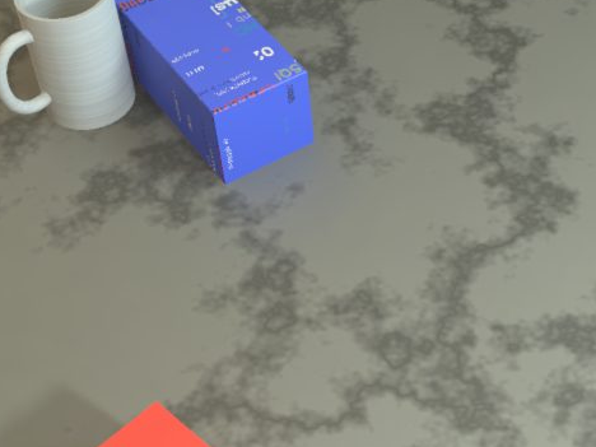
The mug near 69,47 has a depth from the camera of 0.970 m.
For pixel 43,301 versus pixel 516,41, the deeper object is pixel 516,41.
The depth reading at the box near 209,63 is 0.962 m.
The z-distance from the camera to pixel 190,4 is 1.009 m.
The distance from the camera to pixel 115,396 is 0.857 m.
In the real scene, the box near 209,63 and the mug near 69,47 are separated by 0.100 m, point to point.
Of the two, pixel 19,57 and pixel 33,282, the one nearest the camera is pixel 33,282.
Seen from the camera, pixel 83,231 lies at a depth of 0.957 m.
